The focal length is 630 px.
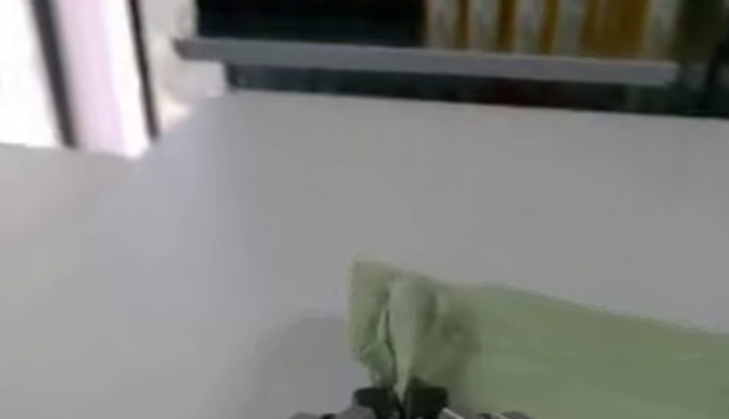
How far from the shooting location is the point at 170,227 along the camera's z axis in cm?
40.8

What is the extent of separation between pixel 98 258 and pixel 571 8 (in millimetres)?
944

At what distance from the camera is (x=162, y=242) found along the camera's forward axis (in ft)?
1.283

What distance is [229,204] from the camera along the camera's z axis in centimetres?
44.0

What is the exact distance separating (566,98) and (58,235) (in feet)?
3.651

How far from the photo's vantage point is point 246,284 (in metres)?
0.353

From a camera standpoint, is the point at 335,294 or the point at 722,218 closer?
the point at 335,294

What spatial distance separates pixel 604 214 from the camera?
433mm

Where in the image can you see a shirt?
(408, 332)

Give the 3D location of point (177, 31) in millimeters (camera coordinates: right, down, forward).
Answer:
(-351, -333, 1194)

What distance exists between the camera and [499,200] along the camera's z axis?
1.473 feet

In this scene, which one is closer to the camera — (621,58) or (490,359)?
(490,359)

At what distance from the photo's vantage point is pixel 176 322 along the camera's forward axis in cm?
32.1

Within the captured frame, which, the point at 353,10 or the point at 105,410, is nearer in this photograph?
the point at 105,410

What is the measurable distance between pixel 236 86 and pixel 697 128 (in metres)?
1.128

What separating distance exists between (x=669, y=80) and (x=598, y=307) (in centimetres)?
90.4

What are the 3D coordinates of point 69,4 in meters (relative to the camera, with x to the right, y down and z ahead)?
(-0.871, -0.601, 1.871)

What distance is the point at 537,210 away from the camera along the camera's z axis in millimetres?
438
